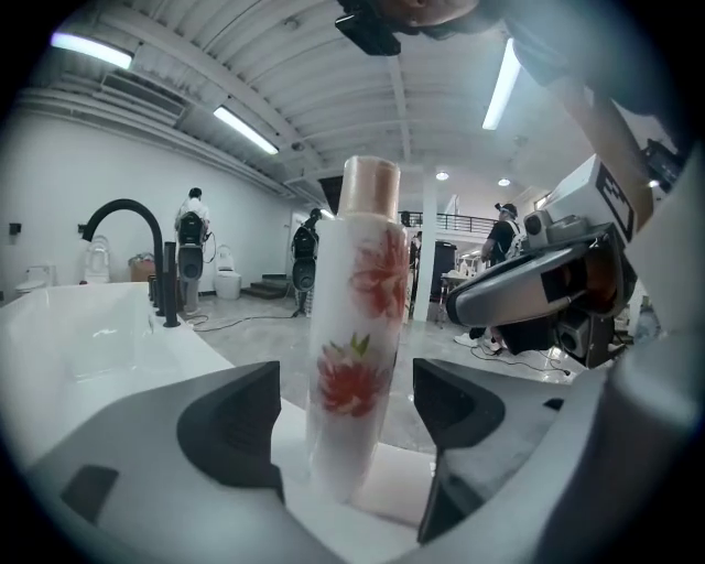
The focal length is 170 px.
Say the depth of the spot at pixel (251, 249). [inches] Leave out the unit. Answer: 142.6
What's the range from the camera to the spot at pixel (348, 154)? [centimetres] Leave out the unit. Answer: 279.1
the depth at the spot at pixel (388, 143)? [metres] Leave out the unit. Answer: 2.383
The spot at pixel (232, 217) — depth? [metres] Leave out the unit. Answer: 2.981
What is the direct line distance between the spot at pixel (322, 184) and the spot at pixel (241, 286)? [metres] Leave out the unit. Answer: 3.085
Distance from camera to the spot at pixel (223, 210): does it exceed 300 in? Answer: no
